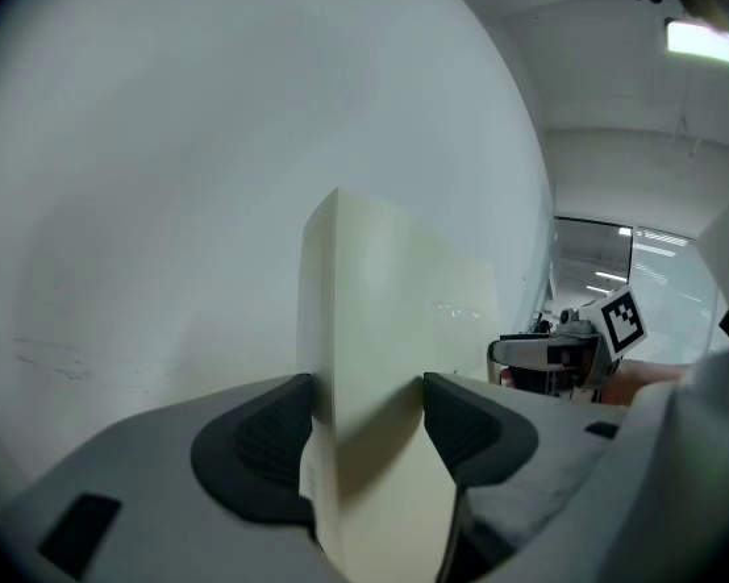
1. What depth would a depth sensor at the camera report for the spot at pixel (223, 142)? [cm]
19.8 centimeters.
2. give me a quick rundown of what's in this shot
A gripper with black finger pads is in the foreground, with a cream, folder-like item between its jaws and a plain white surface behind. On the right there's another gripper-like device with a black-and-white square marker on it and a hand beside it. Further back are glass panels and a lit ceiling light.
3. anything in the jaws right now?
a cream folder-like item
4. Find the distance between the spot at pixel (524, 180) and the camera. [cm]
87.1 centimeters.
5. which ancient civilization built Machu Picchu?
the Inca
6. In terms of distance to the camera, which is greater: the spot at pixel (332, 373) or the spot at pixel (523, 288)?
The spot at pixel (523, 288).
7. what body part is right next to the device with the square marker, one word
hand
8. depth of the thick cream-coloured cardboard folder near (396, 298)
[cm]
10.4 centimeters.
